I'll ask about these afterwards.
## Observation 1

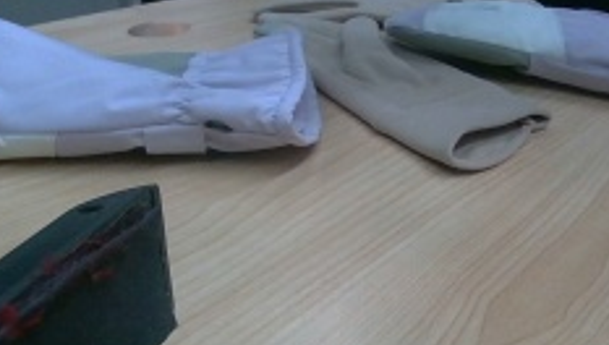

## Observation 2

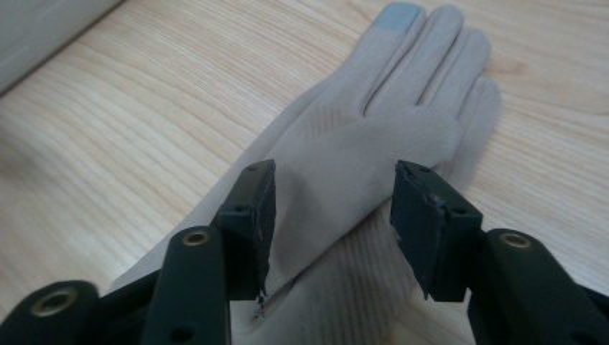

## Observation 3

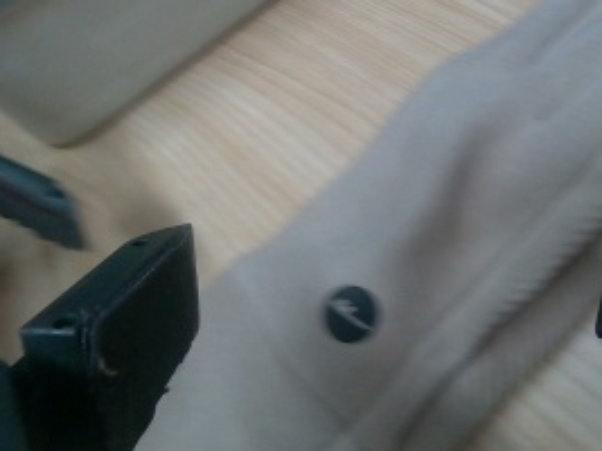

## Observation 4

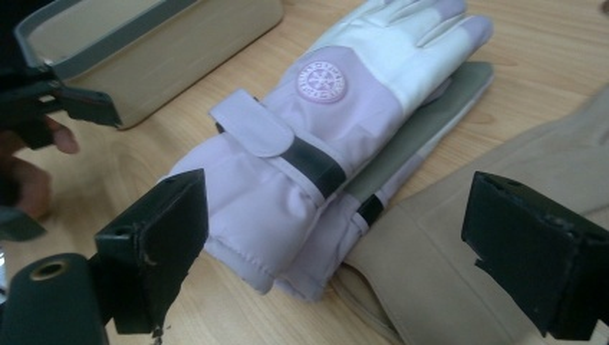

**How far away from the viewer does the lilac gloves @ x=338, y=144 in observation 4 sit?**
It's 6.4 inches away.

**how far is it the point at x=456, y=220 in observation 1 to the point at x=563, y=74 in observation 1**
roughly 6.5 inches

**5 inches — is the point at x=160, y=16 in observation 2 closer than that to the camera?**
No.

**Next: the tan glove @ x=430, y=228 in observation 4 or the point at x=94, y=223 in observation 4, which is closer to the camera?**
The tan glove @ x=430, y=228 in observation 4 is closer.

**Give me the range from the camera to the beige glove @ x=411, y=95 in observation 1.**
Roughly 12.6 inches.

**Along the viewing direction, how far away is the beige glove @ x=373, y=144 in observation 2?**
4.1 inches or so.

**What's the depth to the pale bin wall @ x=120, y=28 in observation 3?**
About 9.7 inches.

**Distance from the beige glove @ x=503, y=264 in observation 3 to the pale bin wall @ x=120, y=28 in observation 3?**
Close to 8.4 inches.

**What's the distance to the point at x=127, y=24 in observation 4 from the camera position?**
10.7 inches or so.

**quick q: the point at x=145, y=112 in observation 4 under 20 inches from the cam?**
Yes.

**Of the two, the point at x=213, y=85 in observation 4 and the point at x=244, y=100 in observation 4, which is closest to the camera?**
The point at x=244, y=100 in observation 4 is closest.

